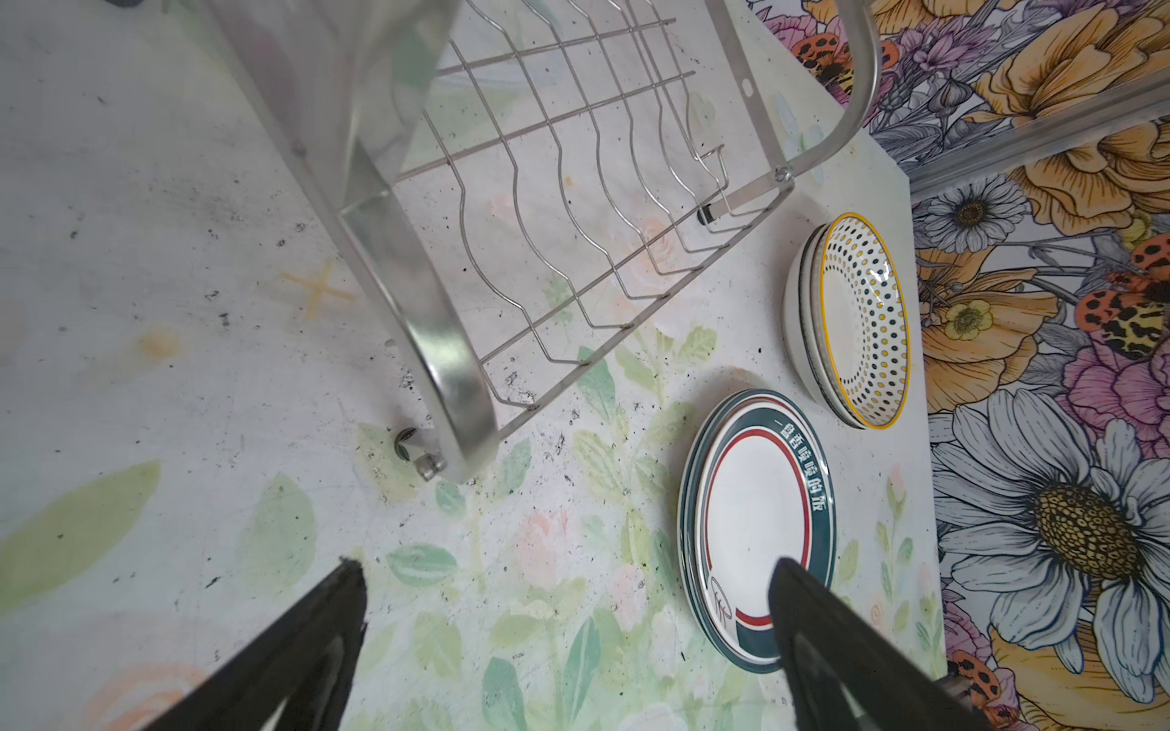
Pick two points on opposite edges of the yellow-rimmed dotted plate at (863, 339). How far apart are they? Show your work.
Actual size ≈ 20.3 cm
Opposite edges: (846, 214), (875, 427)
Size in the image = √((875 - 846)² + (427 - 214)²) = 215 px
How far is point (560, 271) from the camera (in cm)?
28.0
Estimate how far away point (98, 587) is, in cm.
15.1
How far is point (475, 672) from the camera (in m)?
0.22
